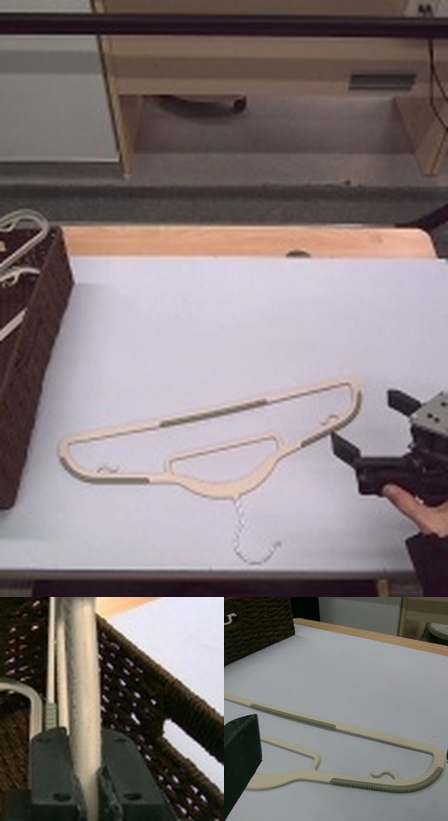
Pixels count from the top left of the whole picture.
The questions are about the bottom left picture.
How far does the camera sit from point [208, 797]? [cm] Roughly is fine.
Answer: approximately 29 centimetres
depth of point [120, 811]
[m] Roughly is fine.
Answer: approximately 0.08 metres
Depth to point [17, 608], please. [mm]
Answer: approximately 347 millimetres
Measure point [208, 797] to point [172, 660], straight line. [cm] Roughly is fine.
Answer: approximately 22 centimetres
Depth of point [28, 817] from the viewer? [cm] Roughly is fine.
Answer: approximately 8 centimetres
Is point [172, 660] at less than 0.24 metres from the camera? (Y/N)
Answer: N
